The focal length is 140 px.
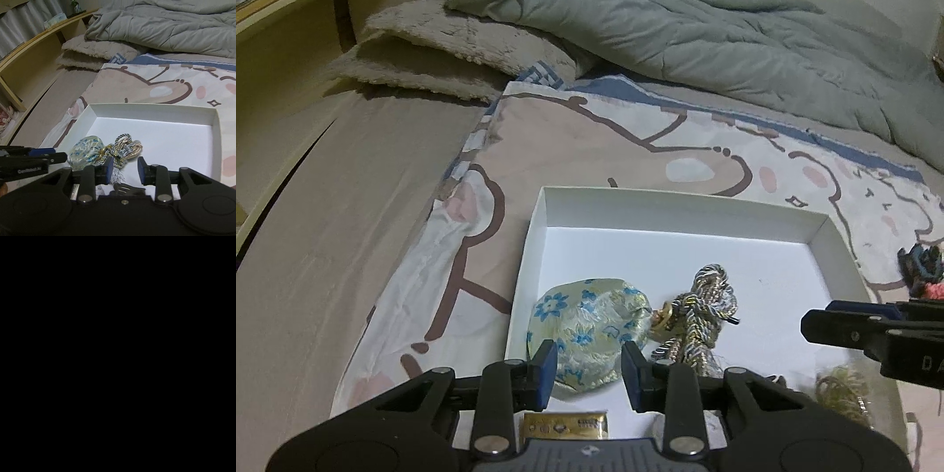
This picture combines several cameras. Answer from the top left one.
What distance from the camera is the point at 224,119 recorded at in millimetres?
229

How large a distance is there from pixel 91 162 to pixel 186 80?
0.330 meters

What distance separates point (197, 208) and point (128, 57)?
1.987 ft

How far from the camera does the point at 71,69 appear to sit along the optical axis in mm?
733

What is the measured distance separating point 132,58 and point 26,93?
27.86 inches

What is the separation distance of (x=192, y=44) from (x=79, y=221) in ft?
2.071

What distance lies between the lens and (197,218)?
0.114 ft

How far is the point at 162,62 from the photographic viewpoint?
44.3 centimetres

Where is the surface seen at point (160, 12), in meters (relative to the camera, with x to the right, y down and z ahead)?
(0.217, -0.576, 0.539)

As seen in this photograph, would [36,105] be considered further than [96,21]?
Yes

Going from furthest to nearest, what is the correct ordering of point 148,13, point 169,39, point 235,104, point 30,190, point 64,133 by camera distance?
1. point 148,13
2. point 169,39
3. point 64,133
4. point 235,104
5. point 30,190

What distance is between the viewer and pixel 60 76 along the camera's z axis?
2.350ft

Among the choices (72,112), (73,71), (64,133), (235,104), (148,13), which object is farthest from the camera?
(73,71)

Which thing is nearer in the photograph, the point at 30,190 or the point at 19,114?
the point at 30,190

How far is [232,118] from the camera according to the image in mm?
221

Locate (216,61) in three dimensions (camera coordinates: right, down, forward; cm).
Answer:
(36.9, -22.5, 38.3)

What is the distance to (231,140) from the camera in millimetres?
195

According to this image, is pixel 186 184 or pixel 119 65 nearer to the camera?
pixel 186 184

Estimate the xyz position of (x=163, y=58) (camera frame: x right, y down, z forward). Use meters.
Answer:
(0.174, -0.236, 0.476)

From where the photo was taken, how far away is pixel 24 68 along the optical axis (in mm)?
709

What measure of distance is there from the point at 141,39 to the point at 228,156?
1.789 feet

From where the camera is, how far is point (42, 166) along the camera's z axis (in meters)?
0.149

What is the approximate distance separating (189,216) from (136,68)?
1.541 ft
